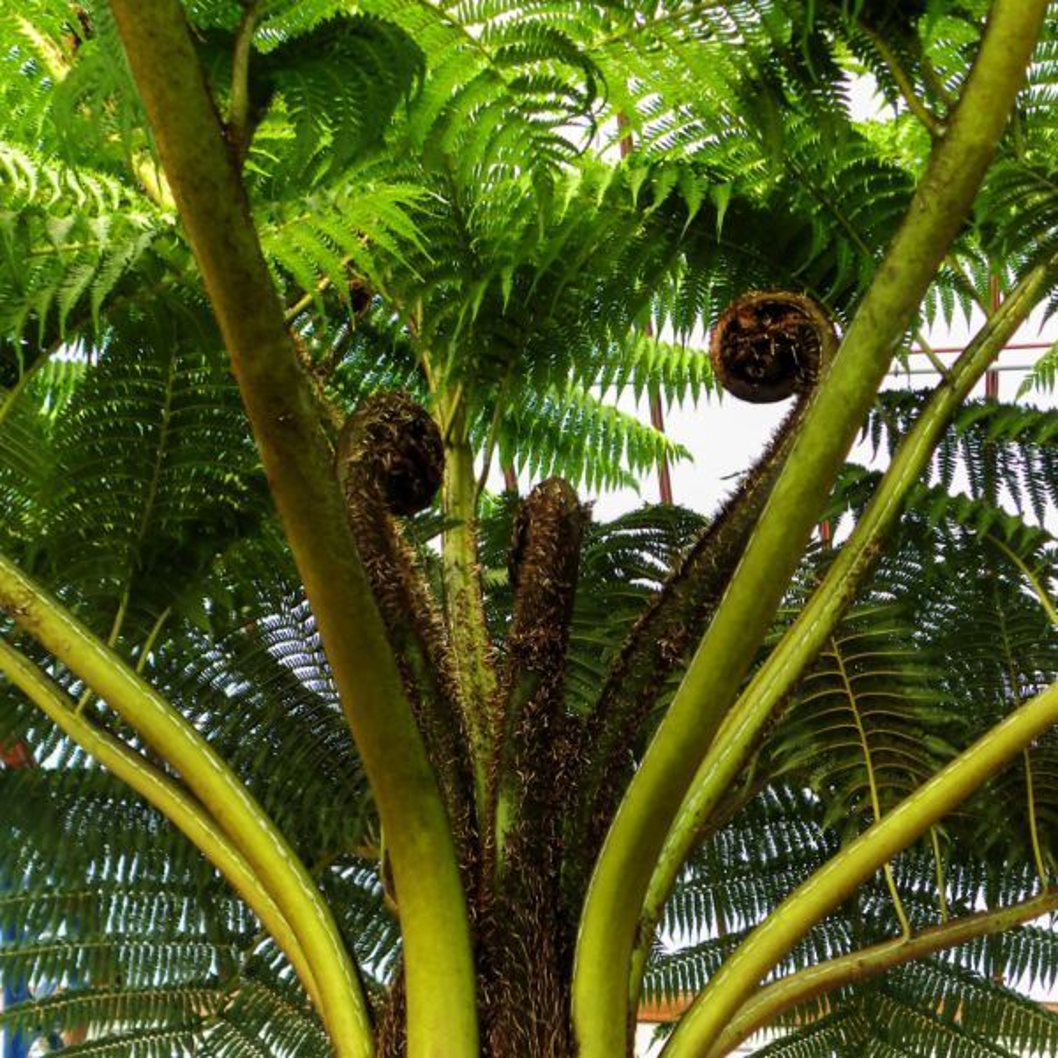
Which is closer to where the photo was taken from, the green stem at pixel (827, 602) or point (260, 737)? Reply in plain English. The green stem at pixel (827, 602) and point (260, 737) differ in depth, and the closer of them is the green stem at pixel (827, 602).
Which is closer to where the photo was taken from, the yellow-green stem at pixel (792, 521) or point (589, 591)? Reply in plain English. The yellow-green stem at pixel (792, 521) and point (589, 591) differ in depth, and the closer of them is the yellow-green stem at pixel (792, 521).
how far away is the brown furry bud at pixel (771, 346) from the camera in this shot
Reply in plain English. Looking through the camera, the brown furry bud at pixel (771, 346) is about 1.47 meters away.
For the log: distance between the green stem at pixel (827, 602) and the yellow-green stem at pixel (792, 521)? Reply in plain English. The distance separating the green stem at pixel (827, 602) and the yellow-green stem at pixel (792, 521) is roughly 0.15 meters.
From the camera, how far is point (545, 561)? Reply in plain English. The distance between the lens and point (545, 561) is 1.41 meters.
